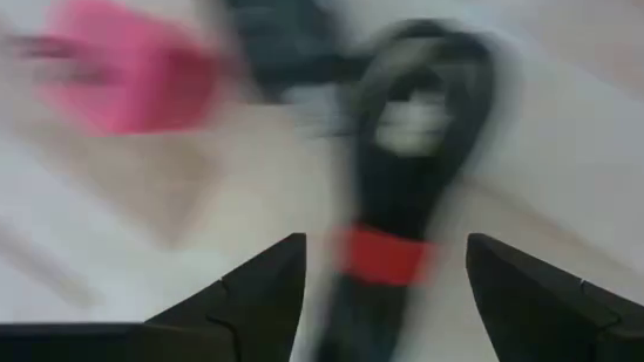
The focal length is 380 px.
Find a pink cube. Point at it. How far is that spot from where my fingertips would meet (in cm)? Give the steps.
Where the fingertips would meet: at (389, 247), depth ≈ 10.9 cm
Pink cube: at (151, 95), depth ≈ 11.0 cm
Ahead = object depth - fingertip depth = 11.0 - 10.9 = 0.1 cm
Right of the fingertips ≈ -6.9 cm
Down from the fingertips ≈ -4.4 cm
Total distance = sqrt(ahead^2 + right^2 + down^2) = sqrt(0.1^2 + (-6.9)^2 + (-4.4)^2) = 8.2 cm
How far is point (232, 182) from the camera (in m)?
0.146
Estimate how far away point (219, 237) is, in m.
0.152
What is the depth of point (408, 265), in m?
0.114
